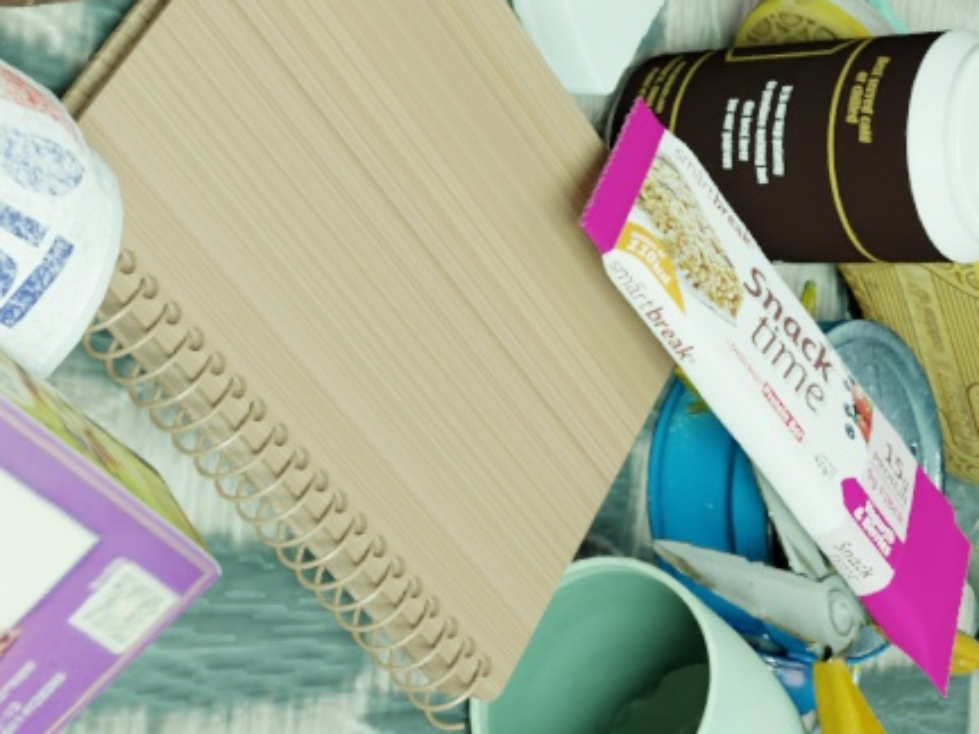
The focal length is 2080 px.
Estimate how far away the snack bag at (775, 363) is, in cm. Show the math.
Endpoints: (610, 156), (959, 634)
Actual size ≈ 18.2 cm
Apparent size = sqrt((959 - 610)^2 + (634 - 156)^2) = 592 px
Depth = focal length * actual size / apparent size = 2080 * 18.2 / 592 = 63.9 cm
